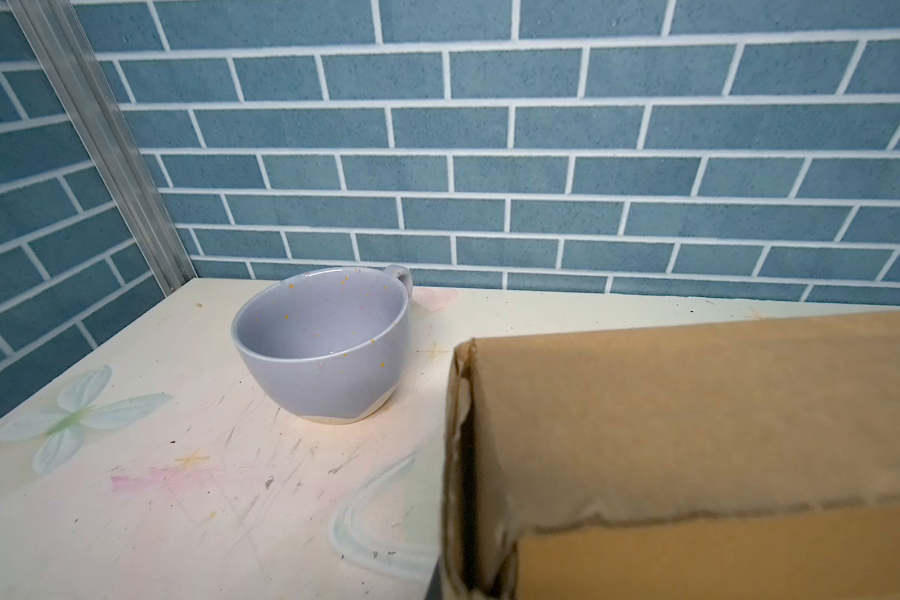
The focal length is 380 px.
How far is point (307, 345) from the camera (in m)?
0.329
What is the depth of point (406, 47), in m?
0.354
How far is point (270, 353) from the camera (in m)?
0.291
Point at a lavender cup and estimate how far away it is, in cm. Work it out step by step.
Location: (321, 332)
Endpoints: (320, 270), (326, 422)
Apparent size = √((326 - 320)² + (422 - 270)²) = 152 px
Real size ≈ 12.2 cm
Depth = focal length × real size / apparent size = 380 × 12.2 / 152 = 30.5 cm
